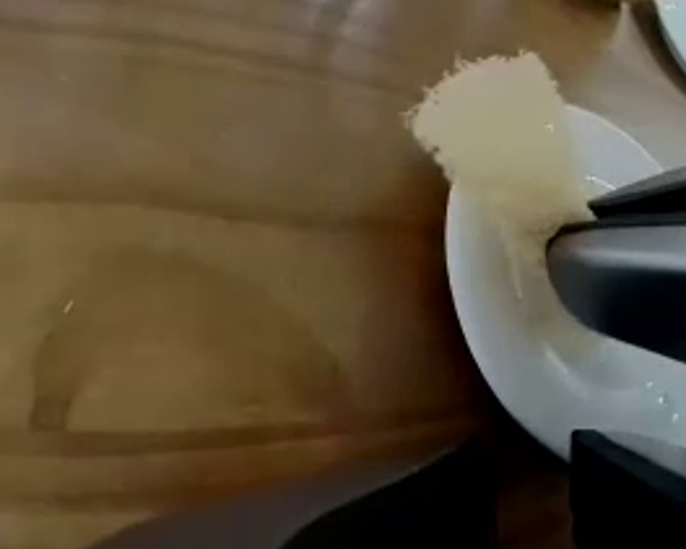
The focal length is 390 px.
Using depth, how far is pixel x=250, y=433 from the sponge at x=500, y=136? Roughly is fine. They're about 9 centimeters apart.
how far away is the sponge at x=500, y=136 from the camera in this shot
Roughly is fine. Roughly 9 centimeters from the viewpoint.
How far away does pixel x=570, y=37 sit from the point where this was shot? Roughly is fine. Looks like 18 centimeters.
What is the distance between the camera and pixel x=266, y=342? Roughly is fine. The depth is 10 centimeters.
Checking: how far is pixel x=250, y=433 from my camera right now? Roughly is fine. It's 10 centimeters away.
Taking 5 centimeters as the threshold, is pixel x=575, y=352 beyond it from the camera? yes
